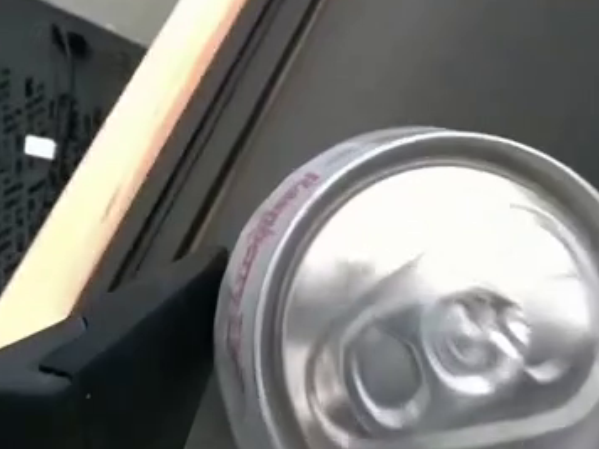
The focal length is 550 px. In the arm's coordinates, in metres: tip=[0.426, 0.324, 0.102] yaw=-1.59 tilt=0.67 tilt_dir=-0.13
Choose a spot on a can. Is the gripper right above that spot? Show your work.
Can: at (443, 333)
Where the gripper would land: (404, 277)
Error right in the image ≈ -0.002 m
Error up in the image ≈ -0.012 m
Image right, in the arm's axes = (cos(yaw), sin(yaw)) = (cos(-1.59), sin(-1.59)) = (-0.019, -1.000)
Image up, in the arm's axes = (-sin(yaw), cos(yaw)) = (1.000, -0.019)
Move = error right · image right + error up · image up = -0.002 · (-0.019, -1.000) + (-0.012) · (1.000, -0.019) = (-0.012, 0.002) m
Target = tip + move = (0.426, 0.324) + (-0.012, 0.002) = (0.414, 0.326) m
Distance to move = √((-0.012)² + 0.002²) = 0.012 m
Lined up (within 0.02 m)? 0.012 < 0.02, so yes
